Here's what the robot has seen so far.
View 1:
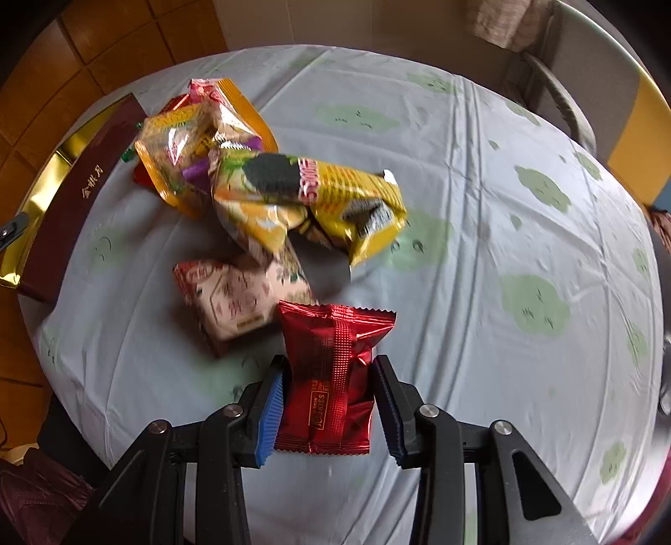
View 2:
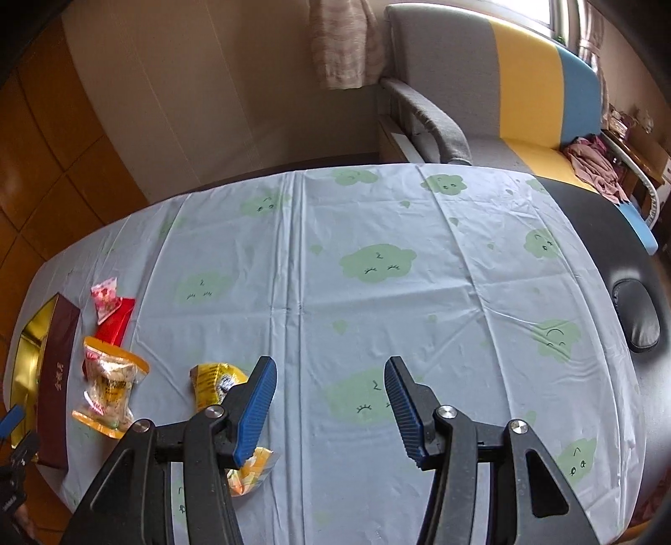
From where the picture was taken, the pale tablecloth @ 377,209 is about 27.9 centimeters away.
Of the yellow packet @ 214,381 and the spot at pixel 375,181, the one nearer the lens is the yellow packet @ 214,381.
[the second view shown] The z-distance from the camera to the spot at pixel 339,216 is 28.1 centimeters.
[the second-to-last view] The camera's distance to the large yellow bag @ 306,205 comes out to 11.5 centimeters.
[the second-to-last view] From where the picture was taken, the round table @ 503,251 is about 14.1 centimeters away.
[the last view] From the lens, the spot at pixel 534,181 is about 28.8 centimeters away.
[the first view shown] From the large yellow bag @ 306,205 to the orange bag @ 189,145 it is 10.6 centimeters.
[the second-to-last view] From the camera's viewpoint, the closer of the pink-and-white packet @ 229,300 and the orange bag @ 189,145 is the pink-and-white packet.
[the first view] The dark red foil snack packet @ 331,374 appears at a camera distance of 10.6 centimeters.
